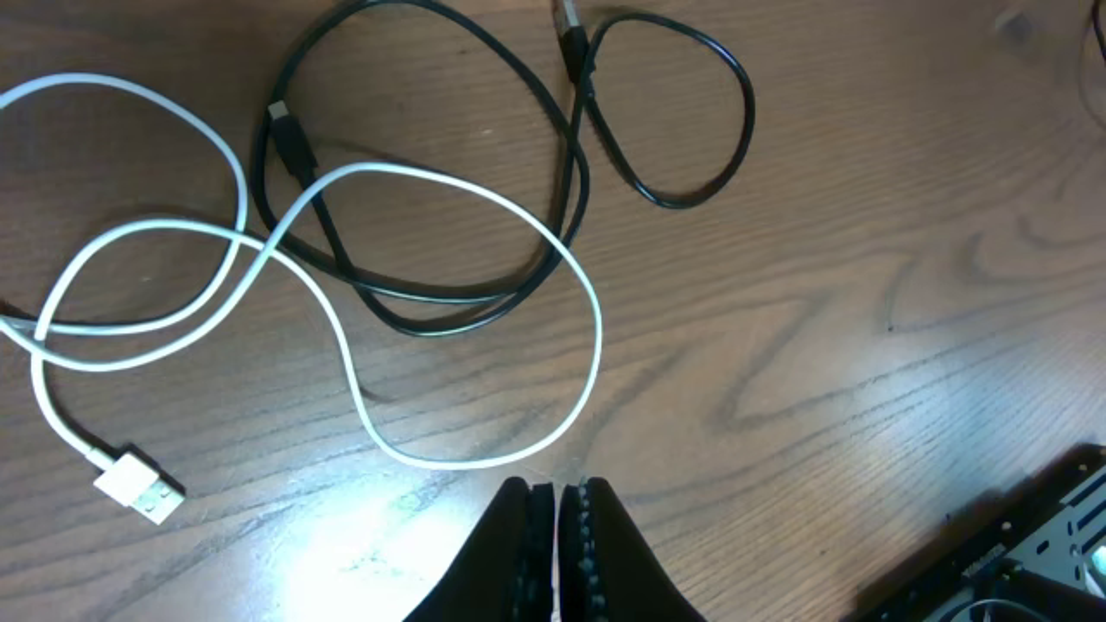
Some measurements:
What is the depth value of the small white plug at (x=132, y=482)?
Approximately 19.8cm.
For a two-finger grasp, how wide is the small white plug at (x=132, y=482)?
Approximately 1.4cm.
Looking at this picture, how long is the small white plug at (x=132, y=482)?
Approximately 2.6cm.
